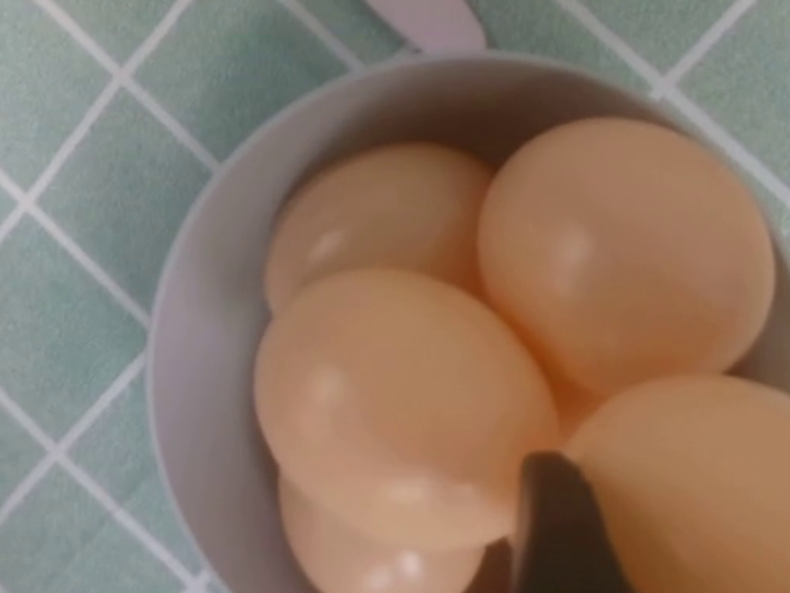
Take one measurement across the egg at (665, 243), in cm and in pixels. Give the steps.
Actual size ≈ 4.5 cm
Edges: (484, 280), (764, 223)
Size in the image = √((764 - 484)² + (280 - 223)²) = 286 px
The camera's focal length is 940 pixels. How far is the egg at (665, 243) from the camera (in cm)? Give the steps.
Depth = focal length × actual size / size in the image = 940 × 4.5 / 286 = 14.8 cm
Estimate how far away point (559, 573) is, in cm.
8.4
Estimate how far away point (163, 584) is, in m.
0.236
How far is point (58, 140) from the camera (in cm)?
23.2
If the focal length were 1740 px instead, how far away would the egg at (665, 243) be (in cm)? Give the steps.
Depth = focal length × actual size / size in the image = 1740 × 4.5 / 286 = 27.4 cm
